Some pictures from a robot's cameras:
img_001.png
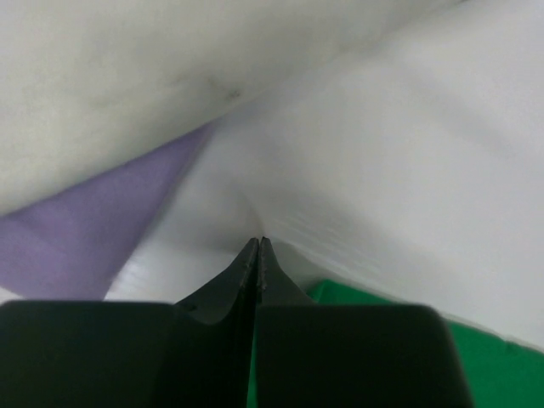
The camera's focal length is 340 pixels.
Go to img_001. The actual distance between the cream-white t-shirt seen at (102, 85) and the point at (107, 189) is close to 1.8 inches.
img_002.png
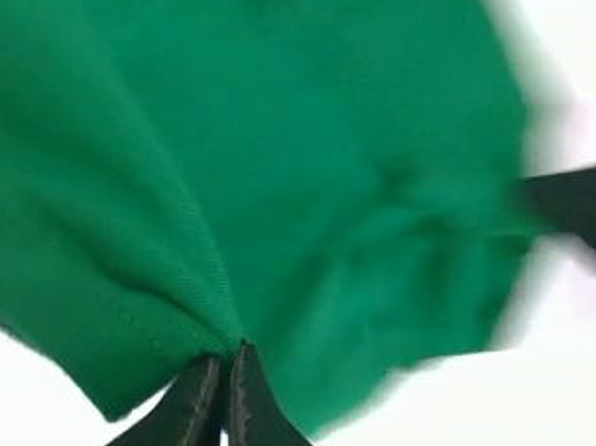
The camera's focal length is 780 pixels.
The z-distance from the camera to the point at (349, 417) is 17.9 inches.
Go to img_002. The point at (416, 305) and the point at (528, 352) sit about 6.9 inches from each other.
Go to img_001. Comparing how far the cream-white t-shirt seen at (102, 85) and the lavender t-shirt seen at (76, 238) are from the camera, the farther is the lavender t-shirt.
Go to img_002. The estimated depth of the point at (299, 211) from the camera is 15.0 inches.
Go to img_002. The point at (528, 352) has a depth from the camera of 23.1 inches.
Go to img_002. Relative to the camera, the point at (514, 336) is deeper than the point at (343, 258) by 6.7 inches.
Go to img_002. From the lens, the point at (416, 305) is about 17.9 inches away.
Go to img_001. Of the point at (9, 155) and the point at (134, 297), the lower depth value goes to the point at (9, 155).
